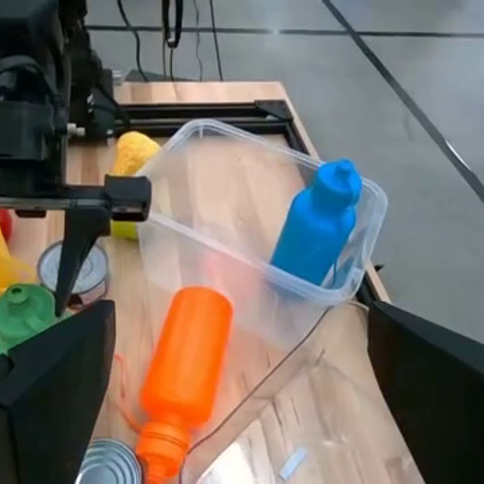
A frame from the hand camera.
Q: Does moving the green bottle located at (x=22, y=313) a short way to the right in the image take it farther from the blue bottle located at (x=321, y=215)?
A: No
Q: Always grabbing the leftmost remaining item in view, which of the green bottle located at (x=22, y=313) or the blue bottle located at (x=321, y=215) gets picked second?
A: The blue bottle
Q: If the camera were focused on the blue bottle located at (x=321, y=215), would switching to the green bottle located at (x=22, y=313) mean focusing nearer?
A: Yes
